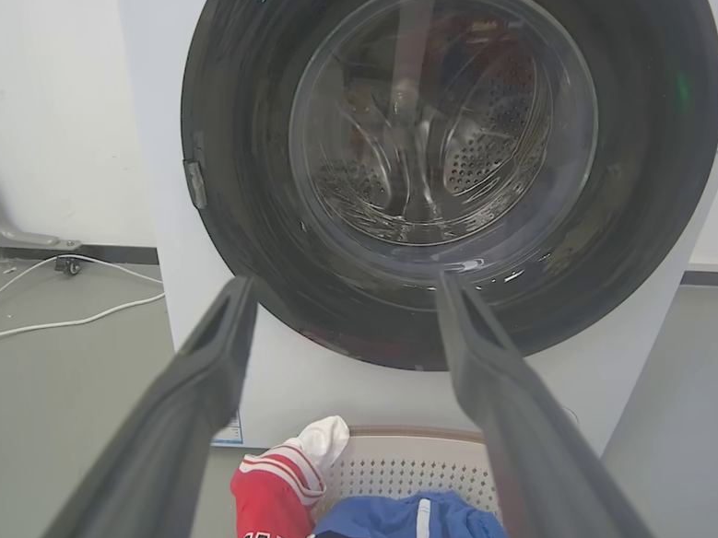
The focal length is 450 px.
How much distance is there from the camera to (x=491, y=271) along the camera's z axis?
1.677 ft

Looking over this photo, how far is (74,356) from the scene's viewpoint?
35.10 inches

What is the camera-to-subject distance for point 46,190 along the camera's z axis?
43.51 inches

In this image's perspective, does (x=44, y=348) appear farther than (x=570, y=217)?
Yes

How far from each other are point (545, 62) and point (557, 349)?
0.343 m

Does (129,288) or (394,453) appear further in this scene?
(129,288)

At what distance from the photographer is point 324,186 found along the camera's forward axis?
0.508m

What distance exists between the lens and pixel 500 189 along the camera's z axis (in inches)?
20.45

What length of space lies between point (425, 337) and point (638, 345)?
285 millimetres

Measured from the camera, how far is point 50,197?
3.659 ft

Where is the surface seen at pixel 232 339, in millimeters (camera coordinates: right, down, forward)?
(-24, 13, 87)

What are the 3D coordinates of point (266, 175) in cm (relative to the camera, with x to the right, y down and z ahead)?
(-9.4, -9.5, 45.6)

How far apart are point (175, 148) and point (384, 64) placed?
226mm

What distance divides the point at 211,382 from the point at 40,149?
1252 mm

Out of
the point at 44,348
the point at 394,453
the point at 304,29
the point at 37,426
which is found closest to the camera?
the point at 304,29

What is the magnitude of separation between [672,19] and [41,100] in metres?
1.177

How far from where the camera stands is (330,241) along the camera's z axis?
515 millimetres

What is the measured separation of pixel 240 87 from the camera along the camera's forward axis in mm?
406

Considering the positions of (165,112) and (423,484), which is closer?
(165,112)

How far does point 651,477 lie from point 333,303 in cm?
58.8

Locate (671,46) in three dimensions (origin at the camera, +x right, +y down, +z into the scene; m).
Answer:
(0.260, -0.186, 0.358)

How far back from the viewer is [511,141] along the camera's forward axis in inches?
19.08

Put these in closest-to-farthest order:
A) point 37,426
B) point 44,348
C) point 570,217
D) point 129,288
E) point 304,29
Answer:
point 304,29 < point 570,217 < point 37,426 < point 44,348 < point 129,288
